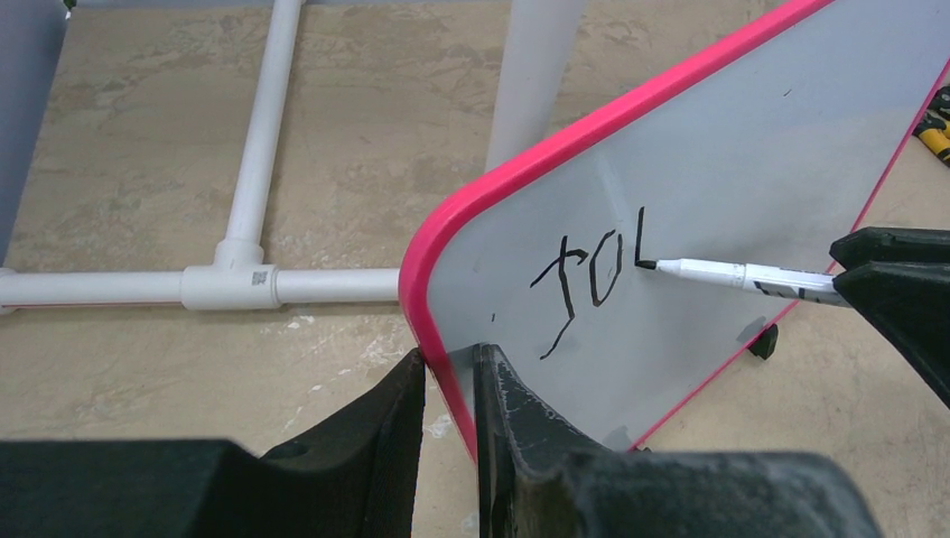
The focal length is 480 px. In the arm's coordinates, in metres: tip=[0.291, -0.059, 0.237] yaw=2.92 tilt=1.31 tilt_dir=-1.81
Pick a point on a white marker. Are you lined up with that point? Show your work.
White marker: at (773, 280)
Going straight down, the gripper lands at: (456, 352)
Gap right in the picture ≈ 0.106 m
Gap up in the picture ≈ 0.026 m
Picture right, in the arm's axes = (cos(yaw), sin(yaw)) = (cos(2.92), sin(2.92)) = (-0.976, 0.220)
Picture up, in the arm's axes = (-sin(yaw), cos(yaw)) = (-0.220, -0.976)
Move = gap right * picture right + gap up * picture up = 0.106 * (-0.976, 0.220) + 0.026 * (-0.220, -0.976) = (-0.109, -0.002) m
Goal = tip + move = (0.291, -0.059) + (-0.109, -0.002) = (0.182, -0.061) m
Distance to move = sqrt((-0.109)^2 + (-0.002)^2) = 0.109 m
Lined up (within 0.02 m)? 0.109 >= 0.02, so no
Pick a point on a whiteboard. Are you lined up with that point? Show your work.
Whiteboard: at (746, 146)
Going straight down, the gripper lands at: (456, 352)
Gap right in the picture ≈ 0.102 m
Gap up in the picture ≈ 0.074 m
Picture right, in the arm's axes = (cos(yaw), sin(yaw)) = (cos(2.92), sin(2.92)) = (-0.976, 0.220)
Picture up, in the arm's axes = (-sin(yaw), cos(yaw)) = (-0.220, -0.976)
Move = gap right * picture right + gap up * picture up = 0.102 * (-0.976, 0.220) + 0.074 * (-0.220, -0.976) = (-0.116, -0.050) m
Goal = tip + move = (0.291, -0.059) + (-0.116, -0.050) = (0.175, -0.109) m
Distance to move = sqrt((-0.116)^2 + (-0.050)^2) = 0.126 m
Lined up (within 0.02 m)? 0.126 >= 0.02, so no
